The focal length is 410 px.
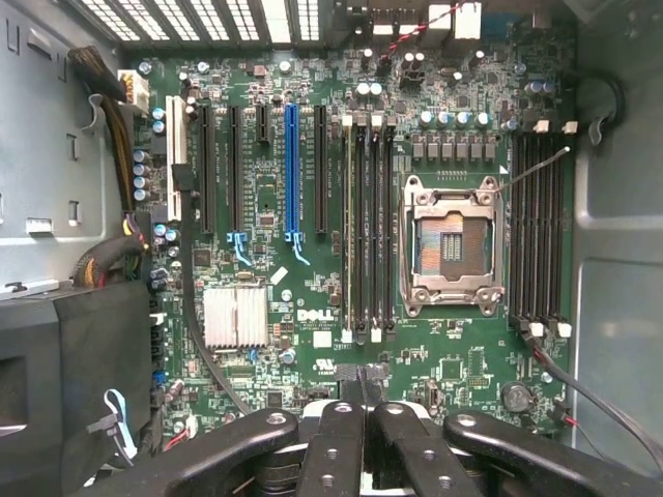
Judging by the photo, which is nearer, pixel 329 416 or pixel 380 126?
pixel 329 416

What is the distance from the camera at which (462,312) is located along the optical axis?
0.303 m

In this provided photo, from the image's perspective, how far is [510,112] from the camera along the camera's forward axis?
296 mm

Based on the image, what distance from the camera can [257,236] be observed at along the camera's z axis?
0.299 metres

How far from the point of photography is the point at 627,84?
9.93 inches

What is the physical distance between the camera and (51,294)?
0.198m

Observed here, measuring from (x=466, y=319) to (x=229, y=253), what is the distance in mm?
183

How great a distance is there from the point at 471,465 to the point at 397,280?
0.684 feet

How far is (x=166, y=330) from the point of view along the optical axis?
30.2 cm

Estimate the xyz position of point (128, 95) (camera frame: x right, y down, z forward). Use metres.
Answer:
(-0.132, -0.104, 0.266)

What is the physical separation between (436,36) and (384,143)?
79 millimetres

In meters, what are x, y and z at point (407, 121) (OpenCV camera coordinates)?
(0.056, -0.096, 0.296)

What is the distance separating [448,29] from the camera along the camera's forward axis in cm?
26.8

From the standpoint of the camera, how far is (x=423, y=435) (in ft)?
0.310

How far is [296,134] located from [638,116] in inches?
8.49

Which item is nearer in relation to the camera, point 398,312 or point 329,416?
point 329,416

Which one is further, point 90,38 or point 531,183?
point 531,183

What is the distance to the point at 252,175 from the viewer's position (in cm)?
29.7

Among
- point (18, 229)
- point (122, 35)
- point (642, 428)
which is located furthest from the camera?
point (122, 35)

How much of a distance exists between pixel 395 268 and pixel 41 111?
23.3cm

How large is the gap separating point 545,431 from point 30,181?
1.222 ft

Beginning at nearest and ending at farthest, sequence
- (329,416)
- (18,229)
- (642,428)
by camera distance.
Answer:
1. (329,416)
2. (18,229)
3. (642,428)

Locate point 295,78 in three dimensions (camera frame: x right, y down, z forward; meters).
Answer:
(-0.025, -0.127, 0.294)
